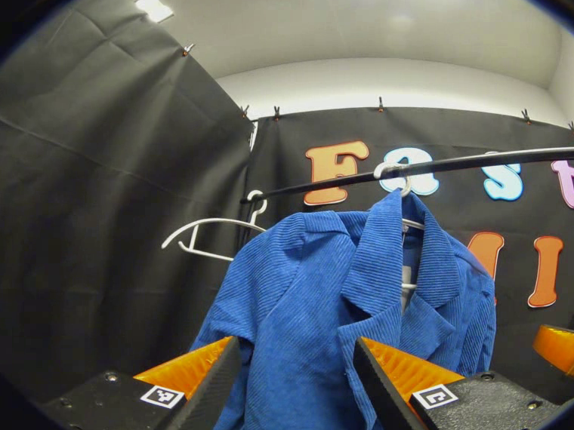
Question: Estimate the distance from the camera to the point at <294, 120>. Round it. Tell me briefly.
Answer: It's 117 centimeters away.

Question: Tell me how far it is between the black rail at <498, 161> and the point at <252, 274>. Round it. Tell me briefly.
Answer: 34 centimeters or so.

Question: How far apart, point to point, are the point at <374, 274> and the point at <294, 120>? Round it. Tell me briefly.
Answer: It comes to 113 centimeters.

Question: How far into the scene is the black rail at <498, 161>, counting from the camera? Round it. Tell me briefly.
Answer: I'd estimate 19 centimeters.

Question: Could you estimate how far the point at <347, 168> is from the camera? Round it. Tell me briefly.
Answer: It's roughly 94 centimeters from the lens.

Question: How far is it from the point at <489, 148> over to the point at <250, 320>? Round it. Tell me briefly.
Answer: Estimated: 109 centimeters.

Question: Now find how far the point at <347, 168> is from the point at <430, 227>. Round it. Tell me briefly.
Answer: Estimated: 71 centimeters.

